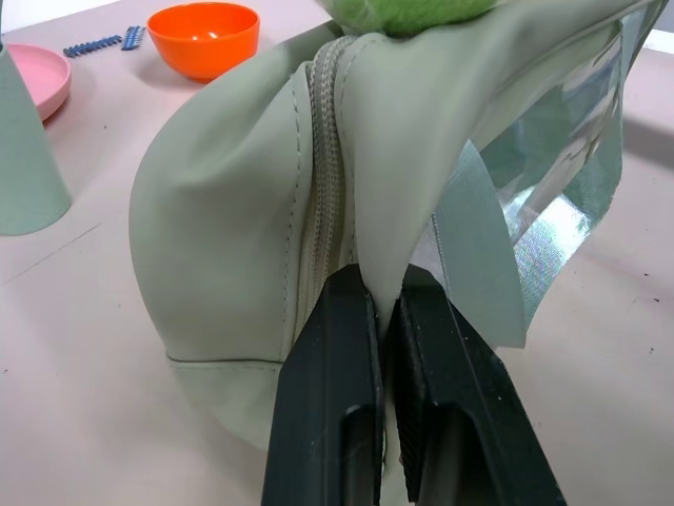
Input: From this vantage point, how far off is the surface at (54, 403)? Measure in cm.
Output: About 19.8 centimetres.
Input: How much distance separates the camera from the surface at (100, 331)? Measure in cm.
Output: About 22.8 centimetres.
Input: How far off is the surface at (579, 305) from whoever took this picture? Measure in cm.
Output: About 25.3 centimetres.
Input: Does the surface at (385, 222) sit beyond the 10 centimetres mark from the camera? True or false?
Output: False.
